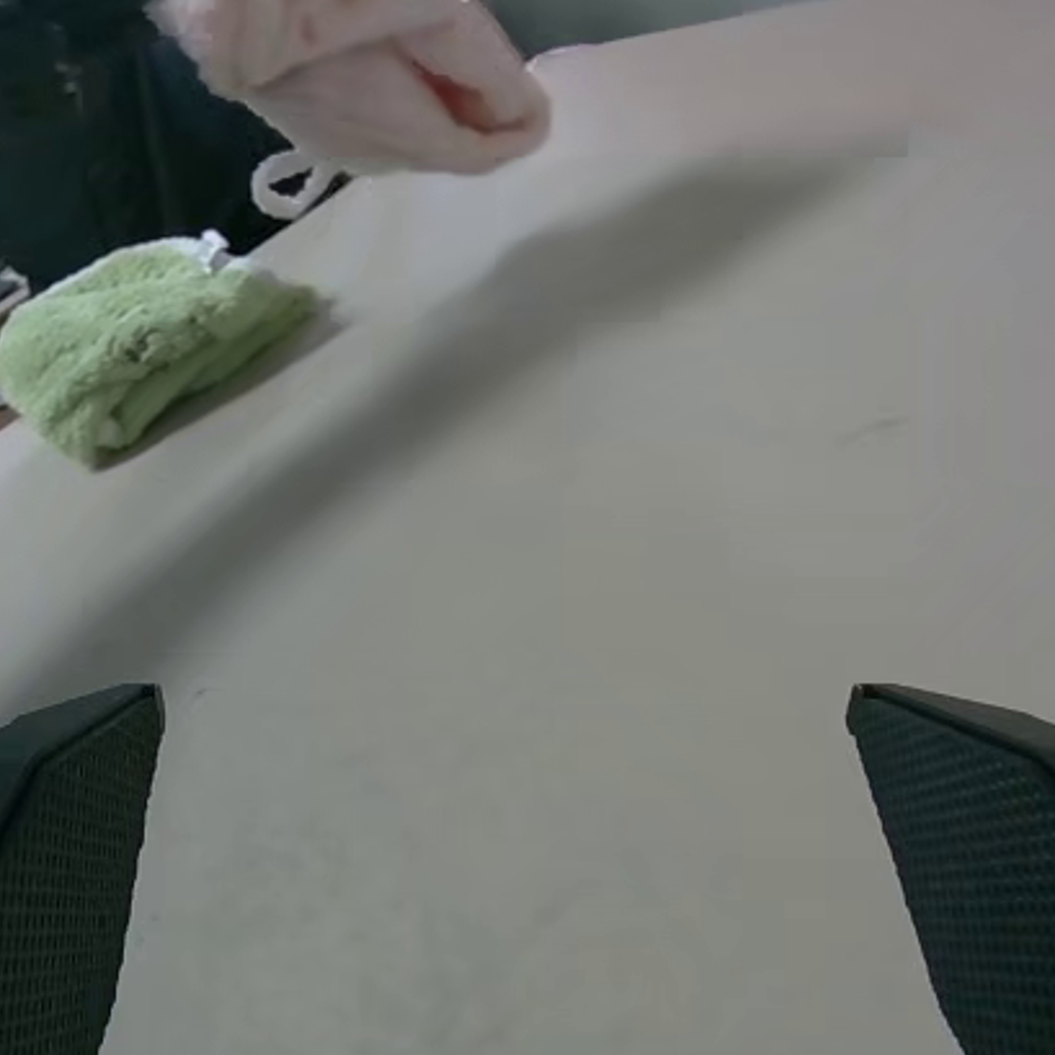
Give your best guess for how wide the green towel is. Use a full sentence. The green towel has a width of 13.3 centimeters.
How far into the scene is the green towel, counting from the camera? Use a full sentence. The camera is separated from the green towel by 48.1 centimeters.
